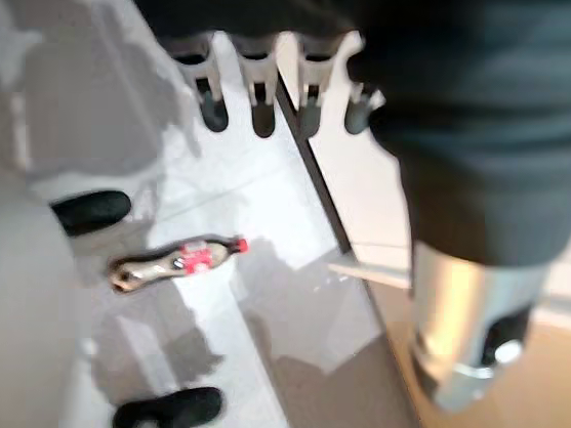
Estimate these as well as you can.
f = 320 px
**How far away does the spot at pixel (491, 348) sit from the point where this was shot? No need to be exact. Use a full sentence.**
The camera sees the spot at pixel (491, 348) at a depth of 0.15 m.

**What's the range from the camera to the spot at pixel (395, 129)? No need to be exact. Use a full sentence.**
The distance from the camera to the spot at pixel (395, 129) comes out to 0.11 m.

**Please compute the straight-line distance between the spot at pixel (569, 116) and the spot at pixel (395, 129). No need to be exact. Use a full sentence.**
As the crow flies, the spot at pixel (569, 116) to the spot at pixel (395, 129) is 0.05 m.

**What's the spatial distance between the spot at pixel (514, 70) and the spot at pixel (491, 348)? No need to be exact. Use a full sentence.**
The estimated distance from the spot at pixel (491, 348) to the spot at pixel (514, 70) is 0.13 m.

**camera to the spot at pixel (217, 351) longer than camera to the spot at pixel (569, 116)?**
yes

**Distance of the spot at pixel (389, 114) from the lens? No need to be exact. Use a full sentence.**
The distance from the camera to the spot at pixel (389, 114) is 0.11 m.

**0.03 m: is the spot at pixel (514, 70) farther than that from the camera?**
yes

